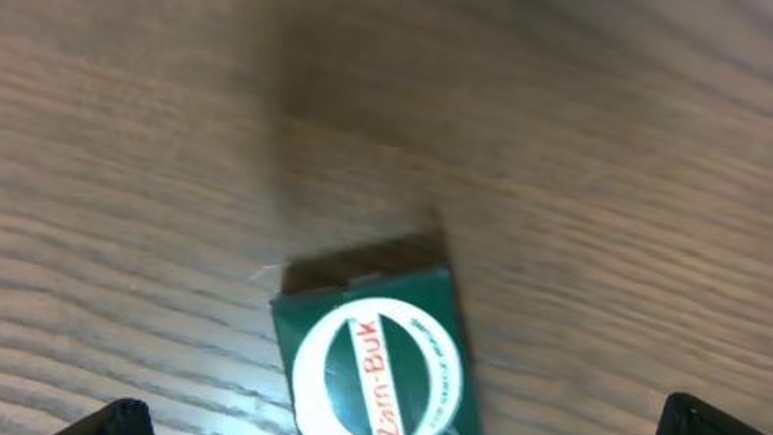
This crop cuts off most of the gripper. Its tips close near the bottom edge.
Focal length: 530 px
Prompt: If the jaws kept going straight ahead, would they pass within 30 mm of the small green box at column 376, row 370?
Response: Nope.

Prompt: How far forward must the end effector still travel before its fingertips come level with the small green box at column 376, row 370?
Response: 6.9 cm.

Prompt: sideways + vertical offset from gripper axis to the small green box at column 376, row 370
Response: Left 0.5 cm, down 4.6 cm.

